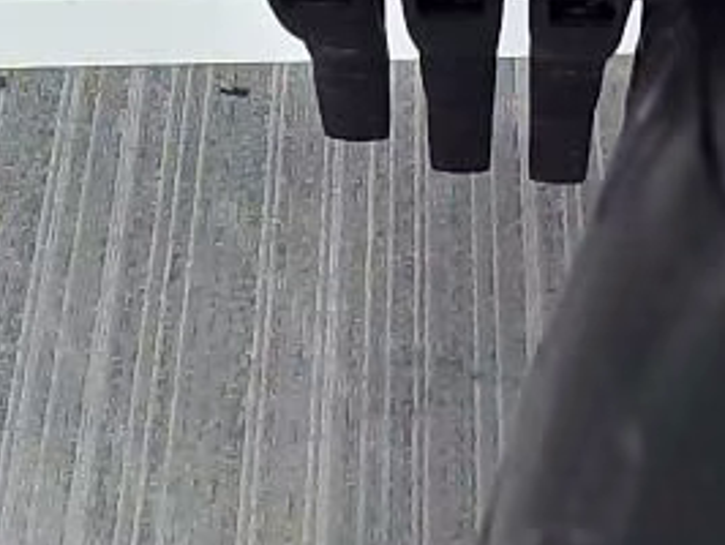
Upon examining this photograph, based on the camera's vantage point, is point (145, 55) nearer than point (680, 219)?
No

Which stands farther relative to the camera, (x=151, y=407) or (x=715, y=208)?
(x=151, y=407)

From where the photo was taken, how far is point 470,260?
67.6 centimetres

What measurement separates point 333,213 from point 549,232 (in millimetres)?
181

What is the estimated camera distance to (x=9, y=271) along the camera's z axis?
0.759 m

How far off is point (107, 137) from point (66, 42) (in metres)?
0.086

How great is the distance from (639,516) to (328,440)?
24.00 inches

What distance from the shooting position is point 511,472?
7.9cm

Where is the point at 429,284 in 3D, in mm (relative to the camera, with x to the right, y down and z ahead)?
(53, 11, 679)

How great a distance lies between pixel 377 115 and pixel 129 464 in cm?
59.5

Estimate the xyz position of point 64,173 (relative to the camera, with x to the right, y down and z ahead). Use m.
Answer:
(-0.243, -0.088, 0.777)

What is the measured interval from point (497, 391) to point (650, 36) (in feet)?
1.890

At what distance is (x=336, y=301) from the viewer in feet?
2.276

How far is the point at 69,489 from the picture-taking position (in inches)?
27.43

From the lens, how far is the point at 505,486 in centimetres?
8.0

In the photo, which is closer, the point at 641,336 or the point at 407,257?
the point at 641,336

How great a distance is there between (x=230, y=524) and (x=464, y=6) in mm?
604

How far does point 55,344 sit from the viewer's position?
28.85 inches

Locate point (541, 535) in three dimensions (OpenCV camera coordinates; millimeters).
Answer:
(15, 23, 73)

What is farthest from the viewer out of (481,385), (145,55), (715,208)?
(145,55)

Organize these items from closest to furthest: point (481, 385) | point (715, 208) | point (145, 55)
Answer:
point (715, 208) < point (481, 385) < point (145, 55)

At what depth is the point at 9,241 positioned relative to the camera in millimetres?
767

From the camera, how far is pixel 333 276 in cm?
70.0
